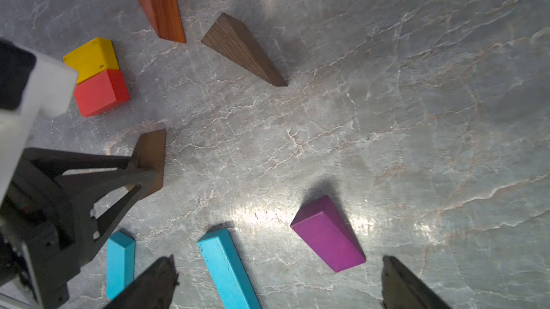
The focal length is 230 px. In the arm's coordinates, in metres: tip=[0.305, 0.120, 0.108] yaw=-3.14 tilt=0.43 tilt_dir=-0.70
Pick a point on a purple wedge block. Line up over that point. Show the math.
Purple wedge block: pixel (319, 226)
Where the gripper would land: (315, 185)
Gap right in the picture ≈ 0.008 m
Gap up in the picture ≈ -0.020 m
Picture right, in the arm's axes = (cos(yaw), sin(yaw)) = (cos(-3.14), sin(-3.14)) = (-1.000, -0.002)
Picture up, in the arm's axes = (-sin(yaw), cos(yaw)) = (0.002, -1.000)
Move = gap right · picture right + gap up · picture up = 0.008 · (-1.000, -0.002) + (-0.020) · (0.002, -1.000) = (-0.008, 0.020) m
Target = tip + move = (0.305, 0.120) + (-0.008, 0.020) = (0.297, 0.140) m
Length of the move = √((-0.008)² + 0.020²) = 0.022 m
Already lined up (within 0.02 m)? 0.022 ≥ 0.02, so no
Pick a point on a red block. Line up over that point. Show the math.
Red block: pixel (100, 93)
Where the gripper would land: (315, 185)
Gap right in the picture ≈ -0.214 m
Gap up in the picture ≈ 0.067 m
Picture right, in the arm's axes = (cos(yaw), sin(yaw)) = (cos(-3.14), sin(-3.14)) = (-1.000, -0.002)
Picture up, in the arm's axes = (-sin(yaw), cos(yaw)) = (0.002, -1.000)
Move = gap right · picture right + gap up · picture up = -0.214 · (-1.000, -0.002) + 0.067 · (0.002, -1.000) = (0.214, -0.067) m
Target = tip + move = (0.305, 0.120) + (0.214, -0.067) = (0.519, 0.053) m
Length of the move = √(0.214² + (-0.067)²) = 0.224 m
Already lined up (within 0.02 m)? 0.224 ≥ 0.02, so no
